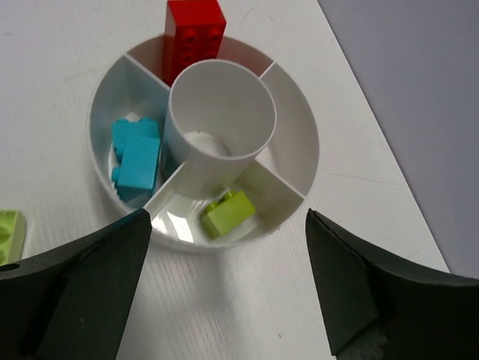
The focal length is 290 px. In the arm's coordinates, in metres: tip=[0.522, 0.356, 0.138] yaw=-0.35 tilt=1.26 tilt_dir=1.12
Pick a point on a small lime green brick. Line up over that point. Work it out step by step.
Small lime green brick: at (227, 213)
Spot straight below the gripper: (193, 245)
Offset right in the image ~ 0.013 m
Offset up in the image ~ 0.016 m
Image right, in the arm's axes = (cos(yaw), sin(yaw)) = (cos(-0.35), sin(-0.35)) = (0.939, -0.343)
Image up, in the arm's axes = (-sin(yaw), cos(yaw)) = (0.343, 0.939)
Move = offset right * image right + offset up * image up = 0.013 * (0.939, -0.343) + 0.016 * (0.343, 0.939) = (0.018, 0.011) m
Goal = tip + move = (0.522, 0.356) + (0.018, 0.011) = (0.540, 0.367) m
Length of the move = sqrt(0.018**2 + 0.011**2) = 0.021 m
Already lined up (within 0.02 m)? 0.021 >= 0.02, so no
